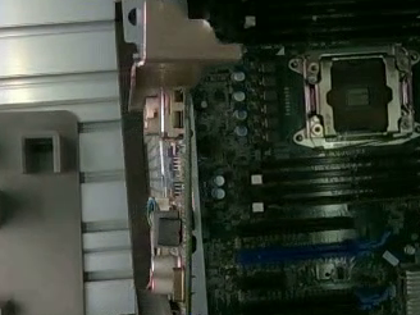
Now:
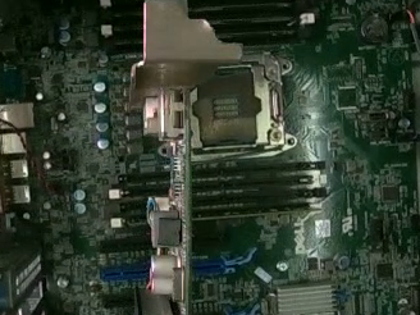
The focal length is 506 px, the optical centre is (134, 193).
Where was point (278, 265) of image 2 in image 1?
[405, 249]
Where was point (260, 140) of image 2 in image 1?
[391, 128]
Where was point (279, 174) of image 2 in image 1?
[407, 161]
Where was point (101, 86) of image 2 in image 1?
[241, 76]
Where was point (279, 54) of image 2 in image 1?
[408, 45]
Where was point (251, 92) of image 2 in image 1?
[383, 82]
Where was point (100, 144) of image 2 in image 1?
[238, 131]
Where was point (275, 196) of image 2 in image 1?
[403, 182]
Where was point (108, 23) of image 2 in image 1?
[251, 15]
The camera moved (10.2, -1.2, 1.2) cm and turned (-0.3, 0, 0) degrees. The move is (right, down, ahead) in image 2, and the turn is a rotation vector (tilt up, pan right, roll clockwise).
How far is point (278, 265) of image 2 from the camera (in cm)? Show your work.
Same point in image 1: (405, 249)
Lens distortion: small
Without the rotation = (405, 249) rotated by (0.3, 0, 0) degrees = (405, 246)
Parallax in x = 405 - 278 = 127 px
Pixels from centre = 405 - 134 = 271 px
Depth = (focal length * move right - pixels from centre * move ahead) / parallax = (506 * 10.2 - 271 * 1.2) / 127 = (5161.2 - 325.2) / 127 = 4836 / 127 = 38.1 cm
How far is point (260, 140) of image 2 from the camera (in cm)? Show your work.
Same point in image 1: (391, 128)
Lens distortion: small
Without the rotation = (391, 128) rotated by (0.3, 0, 0) degrees = (391, 125)
Parallax in x = 391 - 260 = 131 px
Pixels from centre = 391 - 134 = 257 px
Depth = (focal length * move right - pixels from centre * move ahead) / parallax = (506 * 10.2 - 257 * 1.2) / 131 = (5161.2 - 308.4) / 131 = 4852.8 / 131 = 37.0 cm
